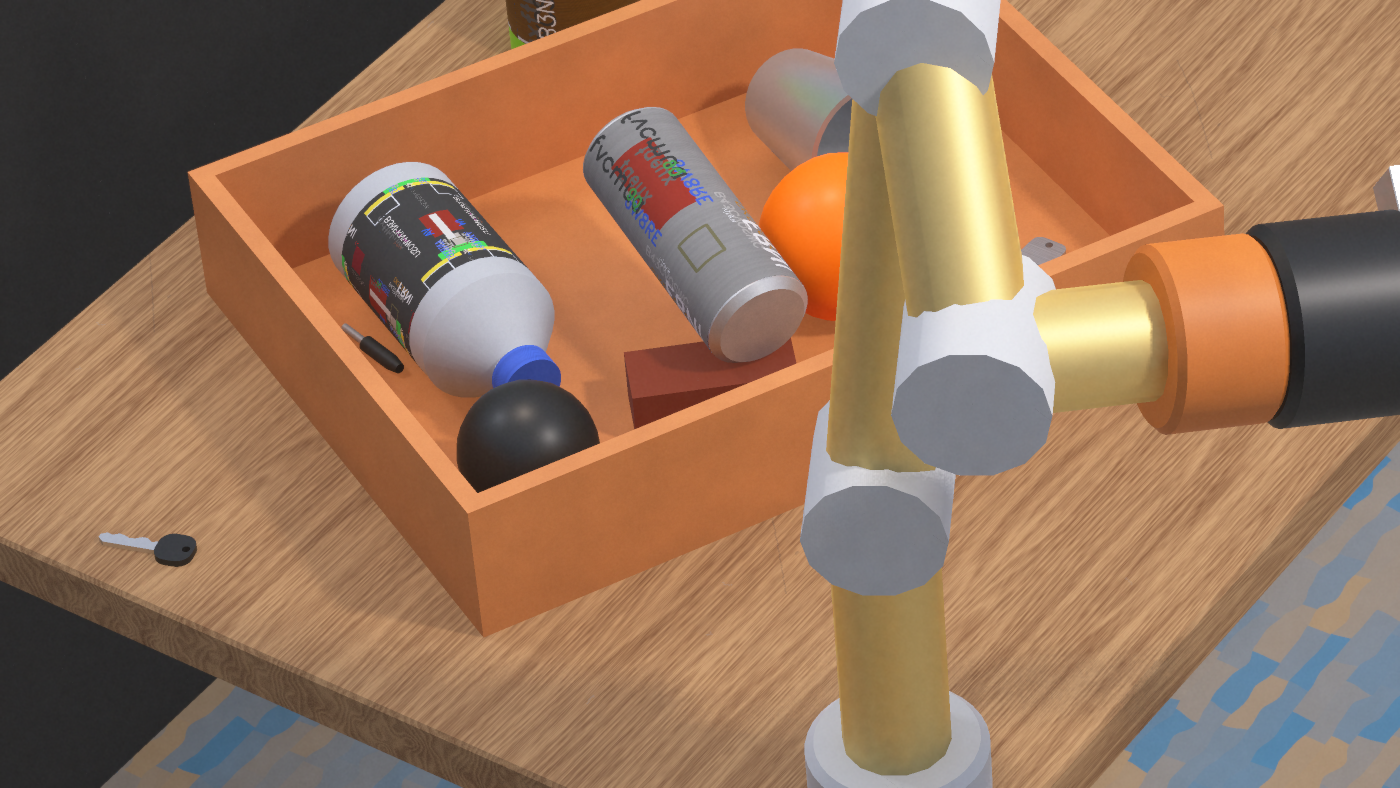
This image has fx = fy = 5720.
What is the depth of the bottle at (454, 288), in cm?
272.2
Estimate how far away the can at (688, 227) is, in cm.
282.9
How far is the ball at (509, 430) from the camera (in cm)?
260.4
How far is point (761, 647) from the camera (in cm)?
258.4
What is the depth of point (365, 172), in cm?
280.5
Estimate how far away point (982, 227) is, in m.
2.198
